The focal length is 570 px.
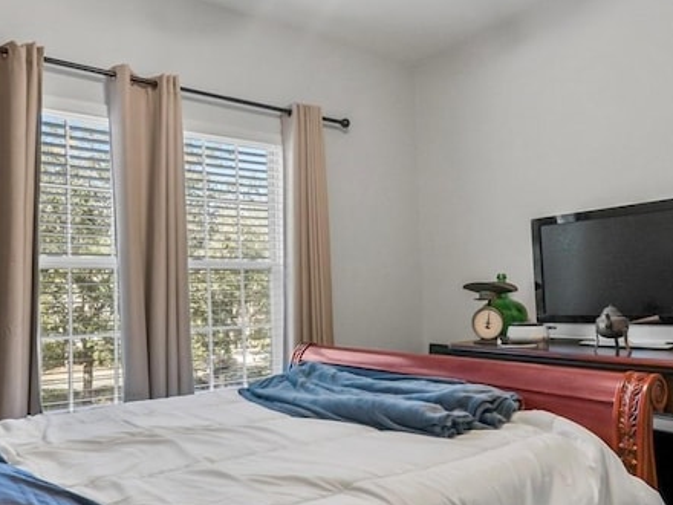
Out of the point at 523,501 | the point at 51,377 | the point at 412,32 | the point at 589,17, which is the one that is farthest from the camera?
the point at 412,32

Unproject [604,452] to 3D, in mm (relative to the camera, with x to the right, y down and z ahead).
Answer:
(679, 505, 1422)

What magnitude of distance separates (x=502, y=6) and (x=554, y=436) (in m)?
2.76

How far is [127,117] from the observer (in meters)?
2.82

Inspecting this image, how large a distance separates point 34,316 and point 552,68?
2.99 m

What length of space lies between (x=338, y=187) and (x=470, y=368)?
2.03m

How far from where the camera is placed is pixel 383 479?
1.17 meters

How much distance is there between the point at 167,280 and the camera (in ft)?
9.30

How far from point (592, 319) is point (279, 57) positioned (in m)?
2.34

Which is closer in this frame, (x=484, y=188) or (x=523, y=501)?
(x=523, y=501)

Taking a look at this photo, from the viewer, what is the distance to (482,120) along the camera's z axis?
3675 mm

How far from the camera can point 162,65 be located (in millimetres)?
3092

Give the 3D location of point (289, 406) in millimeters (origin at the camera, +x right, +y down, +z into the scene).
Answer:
(-156, 517, 1901)

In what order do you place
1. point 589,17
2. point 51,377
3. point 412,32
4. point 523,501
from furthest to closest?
1. point 412,32
2. point 589,17
3. point 51,377
4. point 523,501

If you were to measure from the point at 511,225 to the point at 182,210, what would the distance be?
1927mm

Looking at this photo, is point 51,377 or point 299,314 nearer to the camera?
point 51,377

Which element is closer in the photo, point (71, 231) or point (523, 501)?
point (523, 501)

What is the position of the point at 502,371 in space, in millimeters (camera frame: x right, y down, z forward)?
(548, 392, 1869)

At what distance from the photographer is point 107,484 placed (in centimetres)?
119

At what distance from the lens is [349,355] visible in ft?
7.96

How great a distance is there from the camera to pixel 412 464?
1.26 meters

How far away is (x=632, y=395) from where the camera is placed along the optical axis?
148 cm

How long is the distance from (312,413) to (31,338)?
1.44 metres
